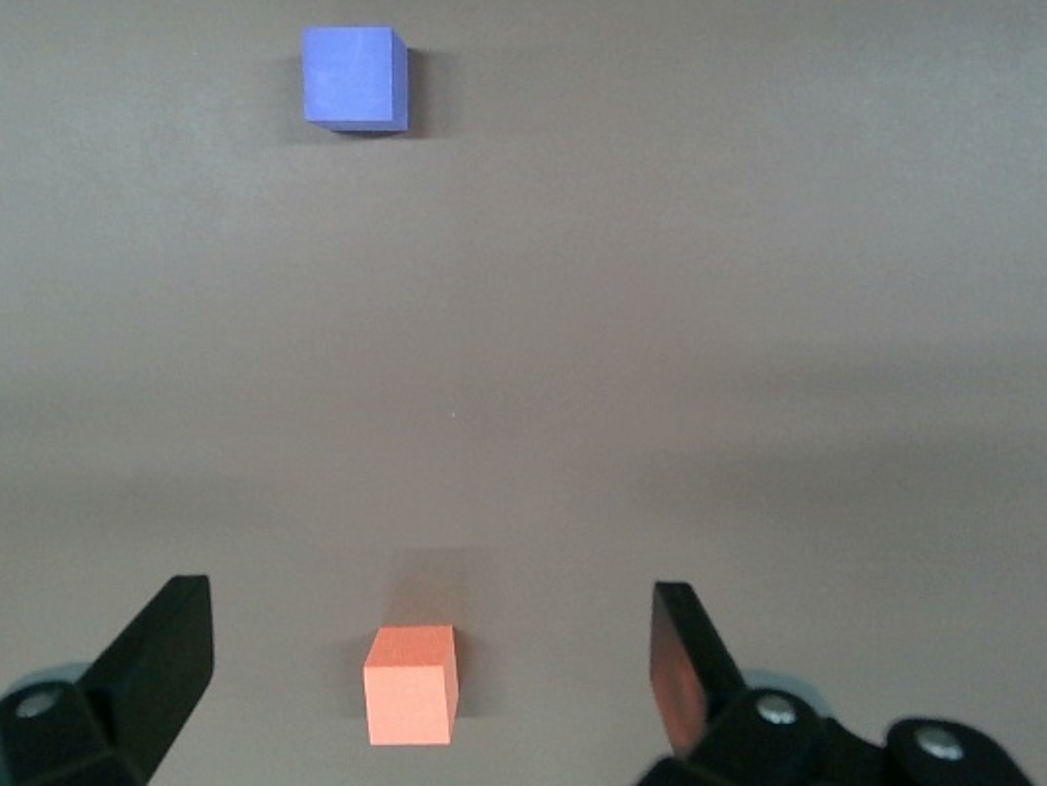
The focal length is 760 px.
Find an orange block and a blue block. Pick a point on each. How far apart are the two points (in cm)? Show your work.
Orange block: pixel (412, 664), depth ~ 56.2 cm
Blue block: pixel (355, 69), depth ~ 49.5 cm
Difference in the image plane ~ 42.3 cm
Depth difference = 56.2 - 49.5 = 6.7 cm
Total distance = sqrt(difference in the image plane**2 + depth difference**2) = sqrt(42.3**2 + 6.7**2) = 42.8 cm
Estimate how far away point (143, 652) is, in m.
0.12
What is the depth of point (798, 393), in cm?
56.8
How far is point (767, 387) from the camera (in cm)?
56.9
